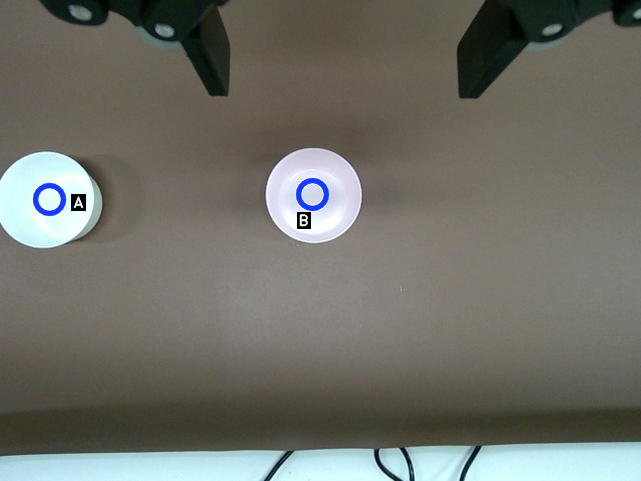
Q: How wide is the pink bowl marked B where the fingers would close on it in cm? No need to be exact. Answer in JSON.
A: {"value_cm": 12}
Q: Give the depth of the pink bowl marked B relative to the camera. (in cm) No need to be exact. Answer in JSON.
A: {"value_cm": 53}
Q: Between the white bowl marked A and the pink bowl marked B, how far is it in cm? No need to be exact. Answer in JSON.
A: {"value_cm": 34}
